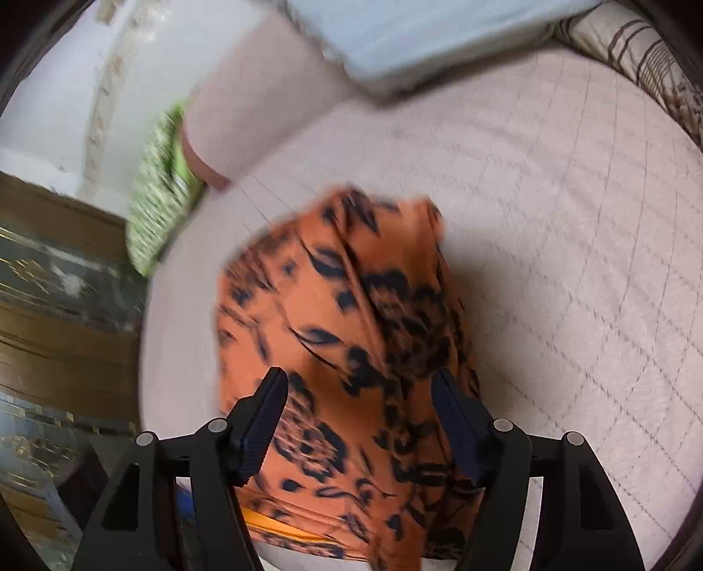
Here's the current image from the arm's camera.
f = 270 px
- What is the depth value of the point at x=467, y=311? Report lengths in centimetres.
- 16.7 centimetres.
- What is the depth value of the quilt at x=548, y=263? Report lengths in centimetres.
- 13.6 centimetres.
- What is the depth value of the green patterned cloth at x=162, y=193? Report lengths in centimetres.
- 49.3 centimetres.
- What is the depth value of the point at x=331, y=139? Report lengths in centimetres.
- 32.2 centimetres.
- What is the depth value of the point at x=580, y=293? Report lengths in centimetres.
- 11.8 centimetres.
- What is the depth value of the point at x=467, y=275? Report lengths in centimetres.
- 17.3 centimetres.
